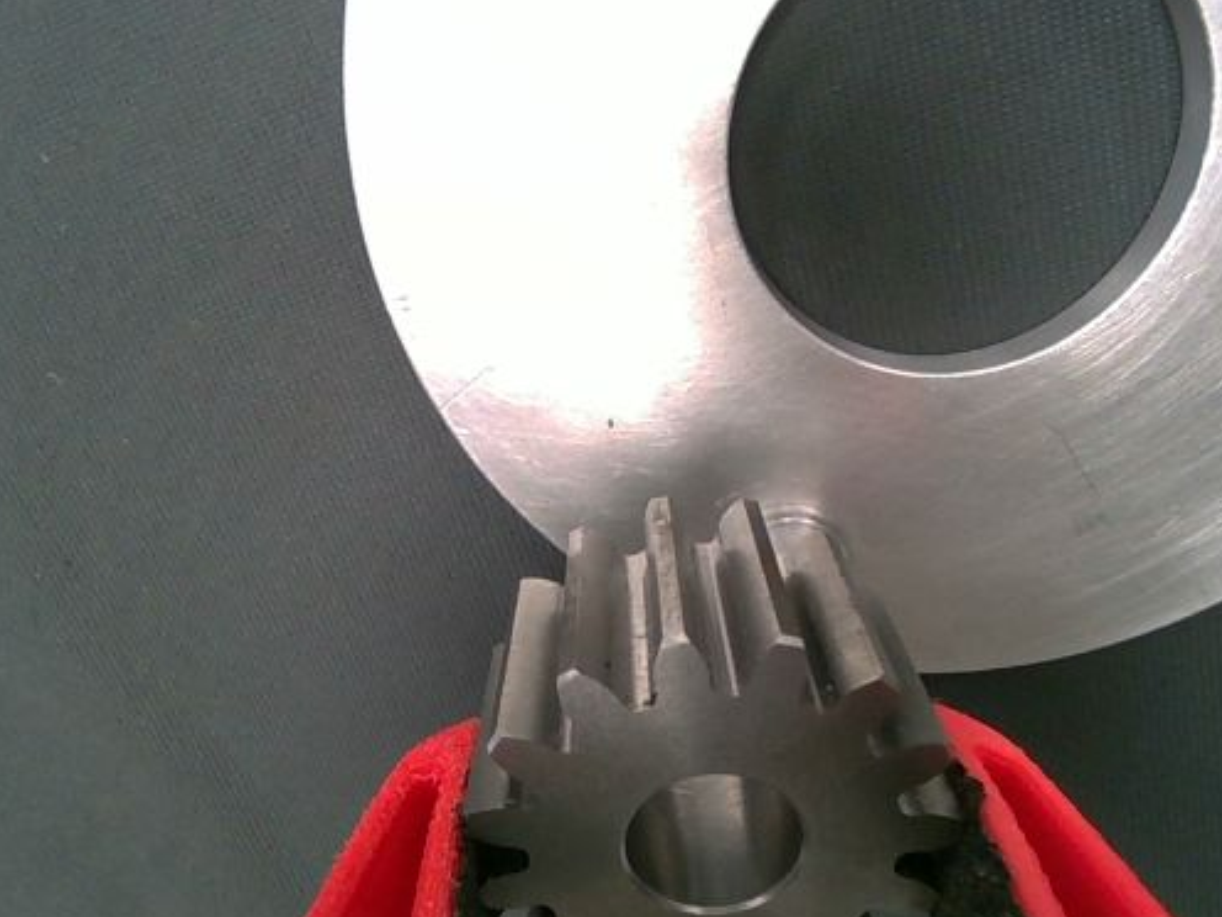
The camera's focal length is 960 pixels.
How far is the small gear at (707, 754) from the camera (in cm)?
8.1
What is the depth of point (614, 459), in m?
0.120
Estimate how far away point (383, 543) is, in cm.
13.7
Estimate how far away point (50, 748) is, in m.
0.160
